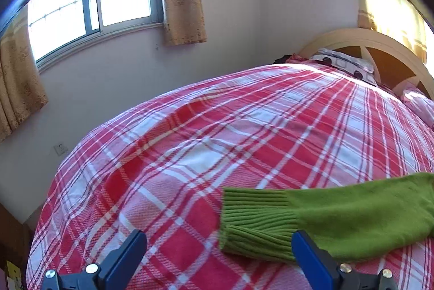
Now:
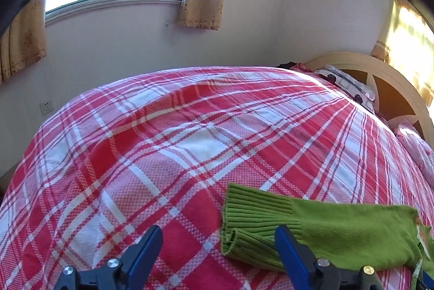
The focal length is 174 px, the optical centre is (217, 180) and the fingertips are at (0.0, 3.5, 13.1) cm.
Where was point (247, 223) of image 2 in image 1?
[243, 220]
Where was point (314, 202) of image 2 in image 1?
[314, 190]
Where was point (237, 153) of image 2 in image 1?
[233, 159]
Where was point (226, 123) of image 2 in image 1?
[221, 133]
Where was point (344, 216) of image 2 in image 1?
[348, 198]
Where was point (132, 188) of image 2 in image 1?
[142, 207]
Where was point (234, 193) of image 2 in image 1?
[228, 196]
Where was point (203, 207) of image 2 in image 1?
[201, 212]
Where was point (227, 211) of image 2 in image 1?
[223, 213]
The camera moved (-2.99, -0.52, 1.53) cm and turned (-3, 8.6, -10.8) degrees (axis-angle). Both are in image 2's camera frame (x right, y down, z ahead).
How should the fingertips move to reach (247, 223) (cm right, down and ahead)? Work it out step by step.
Match in image 1: (243, 220)
Lens distortion: small
Without the rotation = (243, 220) rotated by (3, -8.6, 10.8) degrees = (210, 212)
Shift in x = 210 - 247 = -37 px
Pixels from centre = 210 - 217 = -7 px
Depth = (focal length * move right - pixels from centre * move ahead) / shift = (174 * (-2.99) - (-7) * 1.53) / (-37) = (-520.26 - (-10.71)) / (-37) = -509.55 / (-37) = 13.8 cm
Right of the camera = (x - centre x) * depth / focal length = (247 - 217) * 13.8 / 174 = 2.4 cm
Down from the camera = (y - centre y) * depth / focal length = (223 - 180) * 13.8 / 174 = 3.4 cm
From the fingertips = (right, down, depth) - fingertips = (2.4, 3.4, 13.8) - (0.0, 3.5, 13.1) = (2.4, -0.1, 0.7) cm
Would closing now pinch that exact spot? maybe
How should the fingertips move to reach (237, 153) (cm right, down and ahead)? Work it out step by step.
Match in image 1: (233, 159)
Lens distortion: small
Without the rotation = (233, 159) rotated by (3, -8.6, 10.8) degrees = (212, 151)
Shift in x = 212 - 237 = -25 px
Pixels from centre = 212 - 217 = -5 px
Depth = (focal length * move right - pixels from centre * move ahead) / shift = (174 * (-2.99) - (-5) * 1.53) / (-25) = (-520.26 - (-7.65)) / (-25) = -512.61 / (-25) = 20.5 cm
Right of the camera = (x - centre x) * depth / focal length = (237 - 217) * 20.5 / 174 = 2.4 cm
Down from the camera = (y - centre y) * depth / focal length = (153 - 180) * 20.5 / 174 = -3.2 cm
From the fingertips = (right, down, depth) - fingertips = (2.4, -3.2, 20.5) - (0.0, 3.5, 13.1) = (2.4, -6.7, 7.4) cm
Would closing now pinch that exact spot? no
